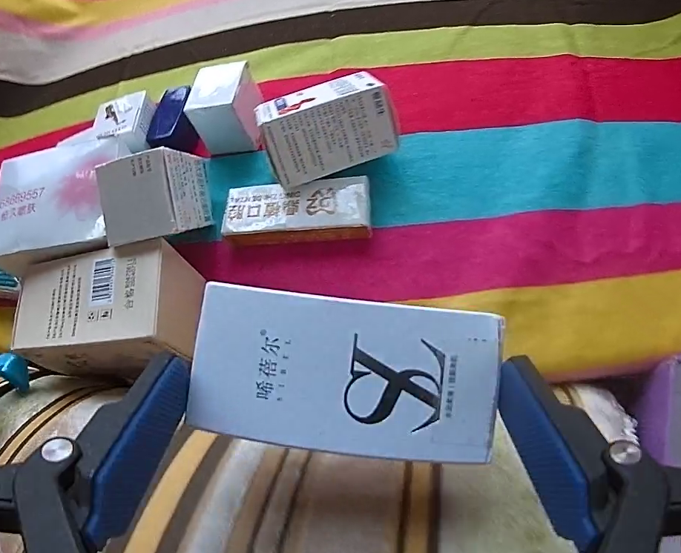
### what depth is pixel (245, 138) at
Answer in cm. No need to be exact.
27cm.

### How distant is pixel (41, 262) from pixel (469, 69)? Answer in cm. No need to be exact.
29cm.

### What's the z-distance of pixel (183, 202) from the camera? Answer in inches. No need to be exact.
8in.

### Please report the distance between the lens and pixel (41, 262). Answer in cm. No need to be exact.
21cm.

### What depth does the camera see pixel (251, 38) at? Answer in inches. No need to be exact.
13in.

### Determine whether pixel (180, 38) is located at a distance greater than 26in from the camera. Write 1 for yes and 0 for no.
0

